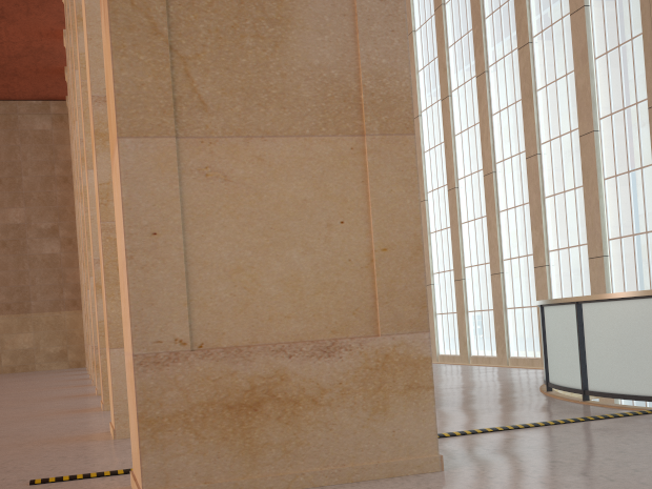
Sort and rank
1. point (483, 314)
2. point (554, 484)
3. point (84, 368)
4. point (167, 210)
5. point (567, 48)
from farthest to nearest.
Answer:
point (84, 368) > point (483, 314) > point (567, 48) > point (167, 210) > point (554, 484)

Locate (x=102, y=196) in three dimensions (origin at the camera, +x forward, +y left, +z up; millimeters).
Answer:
(15412, 3629, 774)

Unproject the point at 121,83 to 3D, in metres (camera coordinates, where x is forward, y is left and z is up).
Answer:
(9.08, 1.94, 1.52)

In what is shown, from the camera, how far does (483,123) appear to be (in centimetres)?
3283

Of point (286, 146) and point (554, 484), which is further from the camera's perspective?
point (286, 146)

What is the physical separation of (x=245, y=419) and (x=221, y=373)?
0.50 meters

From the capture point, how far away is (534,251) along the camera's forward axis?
29.5 meters

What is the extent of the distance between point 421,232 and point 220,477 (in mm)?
3219

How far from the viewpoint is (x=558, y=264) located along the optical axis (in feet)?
92.8

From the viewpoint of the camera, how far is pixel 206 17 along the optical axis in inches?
370

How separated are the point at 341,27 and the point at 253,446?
4.34m

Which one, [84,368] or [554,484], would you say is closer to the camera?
[554,484]

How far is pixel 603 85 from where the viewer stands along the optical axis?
2565 centimetres

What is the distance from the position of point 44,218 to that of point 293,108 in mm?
54373

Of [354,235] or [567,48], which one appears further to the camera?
[567,48]

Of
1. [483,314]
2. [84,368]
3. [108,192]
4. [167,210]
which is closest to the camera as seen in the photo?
[167,210]

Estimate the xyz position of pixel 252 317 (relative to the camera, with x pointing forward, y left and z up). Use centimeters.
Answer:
(920, 72, -72)

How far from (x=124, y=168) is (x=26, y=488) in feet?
13.4

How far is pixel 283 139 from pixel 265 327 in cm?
190

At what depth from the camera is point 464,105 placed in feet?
114

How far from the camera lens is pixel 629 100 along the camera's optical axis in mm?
24459

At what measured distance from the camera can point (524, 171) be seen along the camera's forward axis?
30.3m

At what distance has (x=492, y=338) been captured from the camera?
33.0 m
